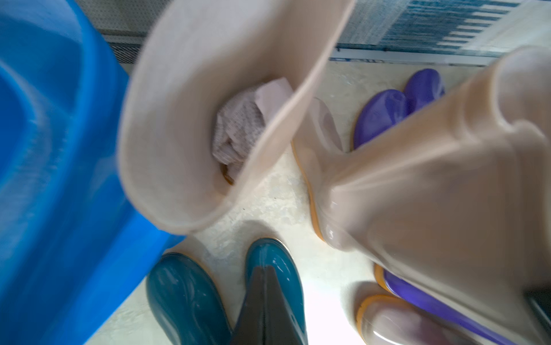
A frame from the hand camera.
What's the extra depth of the point at (x=455, y=67) beyond the point at (x=144, y=295)?
Answer:
0.141 metres behind.
How far away does the point at (x=438, y=244) sit from the point where this was shot?
Answer:
0.147 metres or so.
What's the z-distance of the point at (x=248, y=317) from the camera?
Answer:
Looks like 0.064 metres.
What's the depth of the point at (x=181, y=315) in this frame?
Answer:
It's about 0.247 metres away.
Less than 0.35 metres between the lens and the point at (x=151, y=305)?
Answer:
yes
How much is the distance from the point at (x=248, y=317) to the point at (x=144, y=295)?
Answer:
About 0.324 metres.
From this vantage point, how far off is the point at (x=288, y=315)?
Answer:
It's 0.065 metres away.
How much is the distance from the point at (x=455, y=67) to the point at (x=438, y=244)?
Answer:
Around 0.493 metres.
